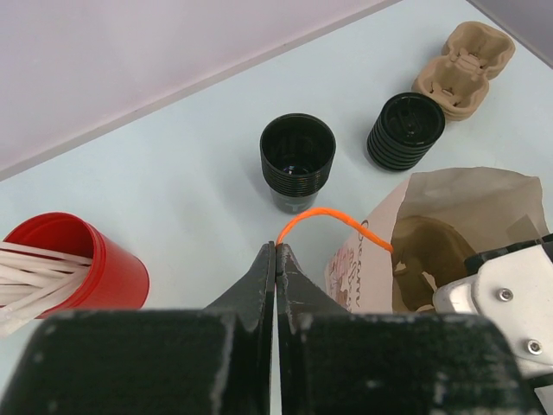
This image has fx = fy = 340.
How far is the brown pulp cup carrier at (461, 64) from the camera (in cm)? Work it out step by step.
Physical size ≈ 10.3 cm
Endpoints: (442, 49), (488, 86)
Size in the image = √((488 - 442)² + (86 - 49)²) = 59 px
Depth = focal length · physical size / size in the image = 340 · 10.3 / 59 = 59.4 cm
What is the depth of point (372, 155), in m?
0.532
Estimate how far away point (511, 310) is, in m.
0.135
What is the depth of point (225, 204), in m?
0.523
